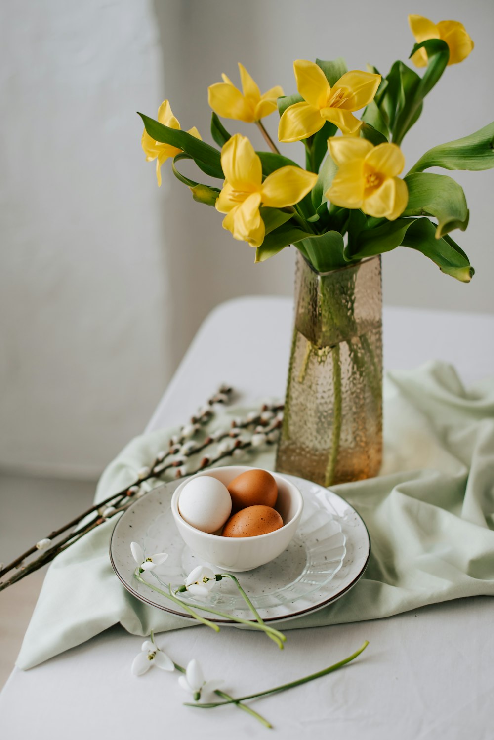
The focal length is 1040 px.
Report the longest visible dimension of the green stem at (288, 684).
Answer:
15 centimeters
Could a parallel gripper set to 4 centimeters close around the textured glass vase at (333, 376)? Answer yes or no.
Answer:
No
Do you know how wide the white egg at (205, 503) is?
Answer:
4 centimeters
